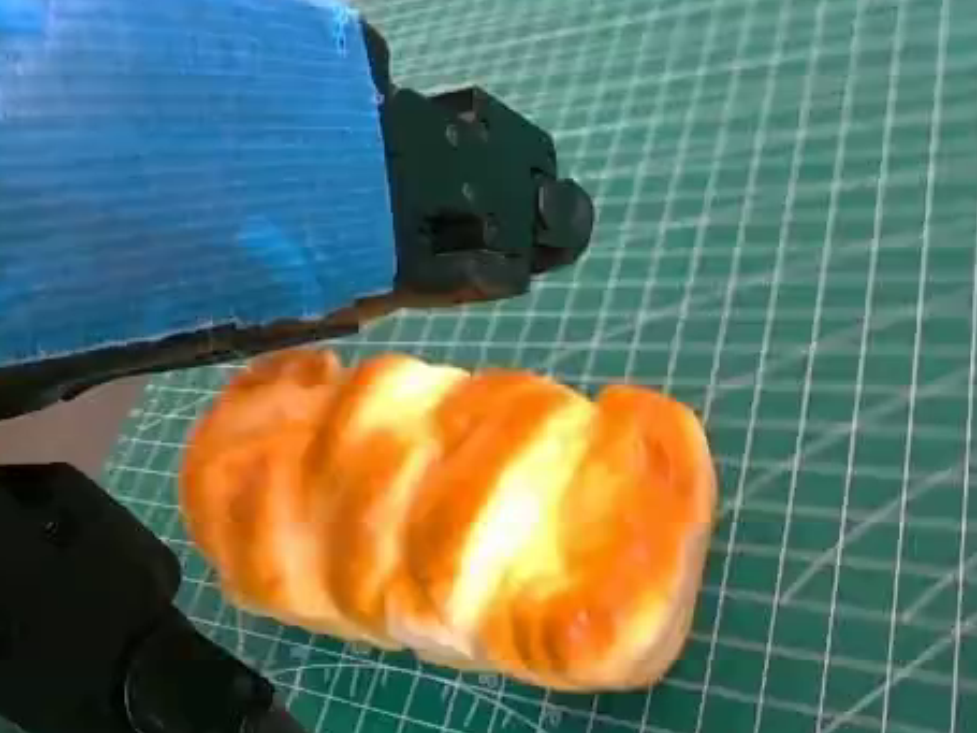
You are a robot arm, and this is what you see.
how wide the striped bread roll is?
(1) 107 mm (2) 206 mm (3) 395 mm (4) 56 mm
4
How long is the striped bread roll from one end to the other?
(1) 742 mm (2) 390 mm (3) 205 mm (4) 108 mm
4
